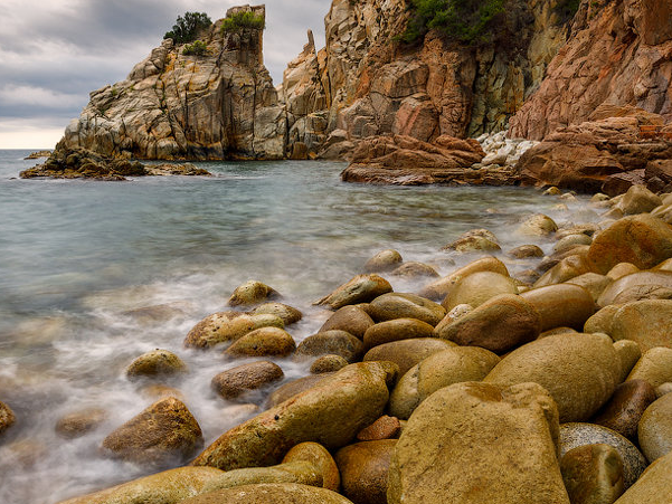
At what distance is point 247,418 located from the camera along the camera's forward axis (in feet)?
13.5

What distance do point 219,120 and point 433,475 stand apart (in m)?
53.8

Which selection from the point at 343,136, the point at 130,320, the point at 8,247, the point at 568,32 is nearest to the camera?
the point at 130,320

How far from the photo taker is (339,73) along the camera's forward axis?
55787 mm

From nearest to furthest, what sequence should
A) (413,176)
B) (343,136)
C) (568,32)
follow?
(413,176) < (568,32) < (343,136)

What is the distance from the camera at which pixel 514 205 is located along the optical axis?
17615 millimetres

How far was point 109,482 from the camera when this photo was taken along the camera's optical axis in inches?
131

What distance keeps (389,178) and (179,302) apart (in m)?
20.3

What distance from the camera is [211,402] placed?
434 cm

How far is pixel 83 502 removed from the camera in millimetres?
2598

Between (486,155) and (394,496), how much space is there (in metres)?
28.8

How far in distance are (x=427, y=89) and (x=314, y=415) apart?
39.1 meters

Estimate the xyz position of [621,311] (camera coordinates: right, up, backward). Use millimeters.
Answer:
(1985, -418, -4239)

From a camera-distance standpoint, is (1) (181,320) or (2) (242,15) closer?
(1) (181,320)

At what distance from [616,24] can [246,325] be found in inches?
1014

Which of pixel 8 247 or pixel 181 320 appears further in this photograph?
pixel 8 247

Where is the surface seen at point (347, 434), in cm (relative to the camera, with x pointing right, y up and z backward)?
(3, -115, -343)

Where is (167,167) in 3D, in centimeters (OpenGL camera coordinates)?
(-1398, 696, -4084)

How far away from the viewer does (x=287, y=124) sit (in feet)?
183

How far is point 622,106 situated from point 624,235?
17250mm

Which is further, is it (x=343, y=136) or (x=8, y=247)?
(x=343, y=136)

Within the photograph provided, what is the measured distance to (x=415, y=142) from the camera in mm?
28668

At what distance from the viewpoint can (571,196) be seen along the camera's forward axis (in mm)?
19879
